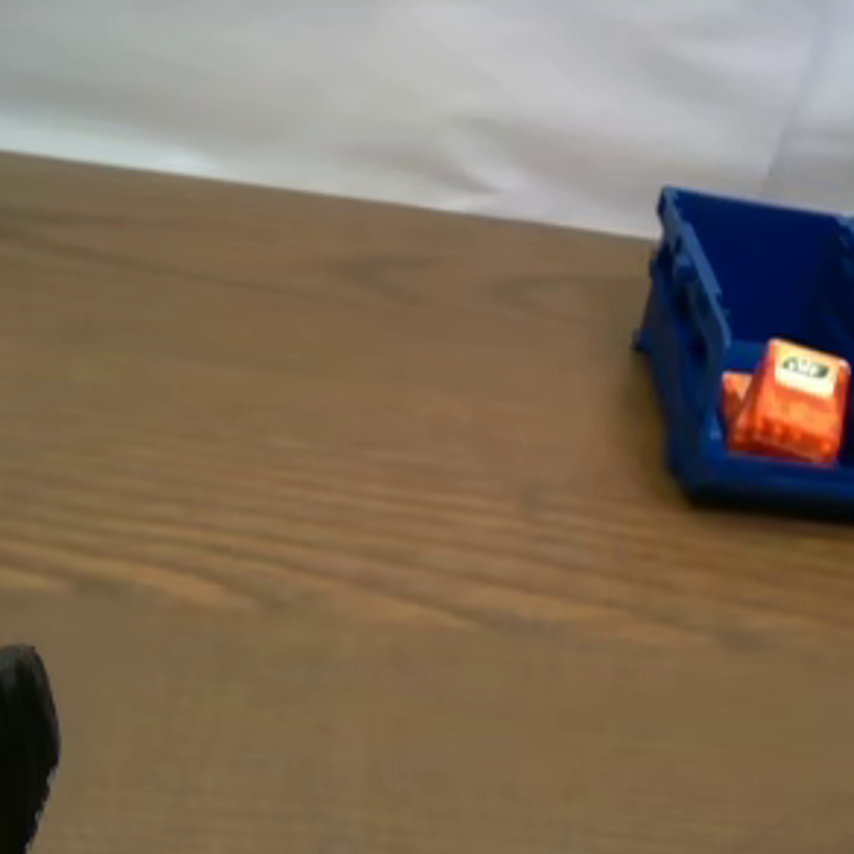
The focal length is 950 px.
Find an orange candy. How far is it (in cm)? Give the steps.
Position in the image: (794, 407)
Endpoints: (746, 394), (847, 410)
Span in pixels = sqrt((847 - 746)**2 + (410 - 394)**2) = 102 px
Real span ~ 4.2 cm
Distance from the camera = focal length * real span / span in pixels = 950 * 4.2 / 102 = 39.1 cm
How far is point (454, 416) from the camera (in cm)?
42.8
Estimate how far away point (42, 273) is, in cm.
47.5
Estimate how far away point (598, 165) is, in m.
0.595
